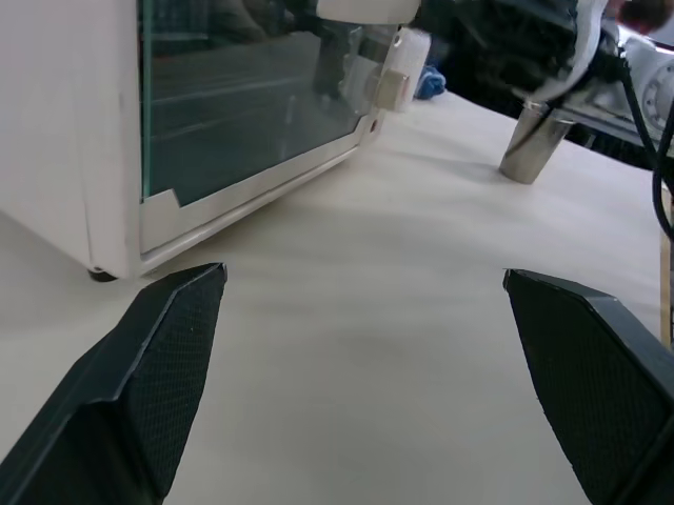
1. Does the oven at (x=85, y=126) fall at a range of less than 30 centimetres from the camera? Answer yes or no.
Yes.
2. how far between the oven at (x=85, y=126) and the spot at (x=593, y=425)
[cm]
19.2 centimetres.
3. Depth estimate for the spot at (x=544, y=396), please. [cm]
8.2 centimetres.
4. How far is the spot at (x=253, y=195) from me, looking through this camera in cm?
27.6 centimetres.
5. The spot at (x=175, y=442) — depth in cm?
7.1 centimetres.
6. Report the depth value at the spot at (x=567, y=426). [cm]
7.5 centimetres.
